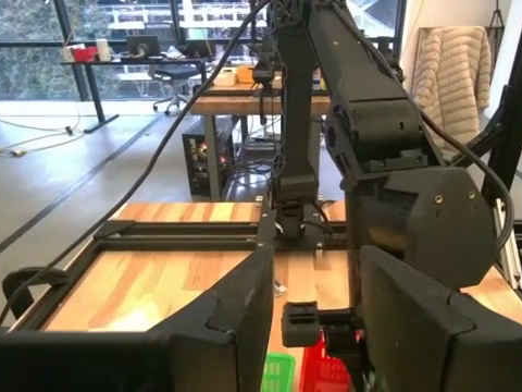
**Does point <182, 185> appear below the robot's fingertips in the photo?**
no

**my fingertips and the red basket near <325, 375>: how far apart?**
13.1 in

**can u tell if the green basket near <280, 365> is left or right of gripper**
left

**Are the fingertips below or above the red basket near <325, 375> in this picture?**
above

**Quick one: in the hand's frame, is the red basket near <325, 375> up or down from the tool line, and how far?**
10.3 in down

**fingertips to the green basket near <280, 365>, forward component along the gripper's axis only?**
8.3 in

